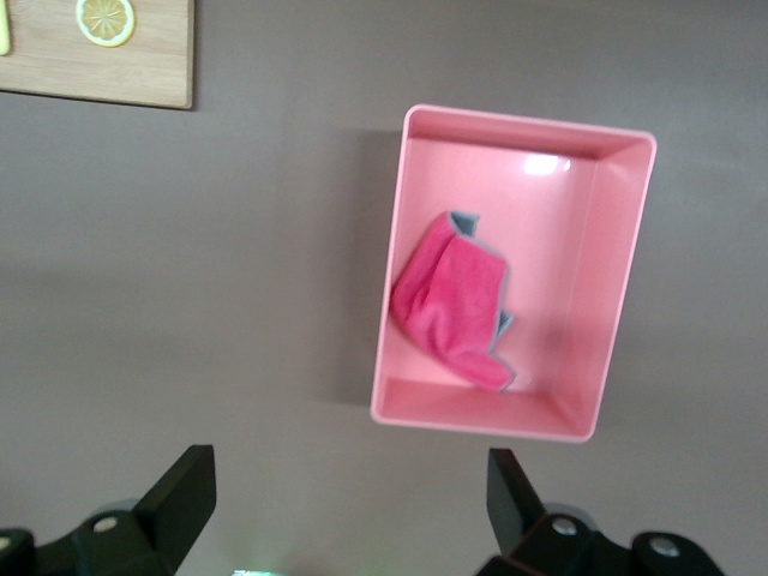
The breadth of the cloth is about 0.136 metres.
Lengthwise, the cloth comes in at around 0.196 metres.
distance from the cloth at (449, 300) to the bin at (619, 288) is roughly 0.184 metres
From where the picture was taken, the cloth is about 0.555 metres away.
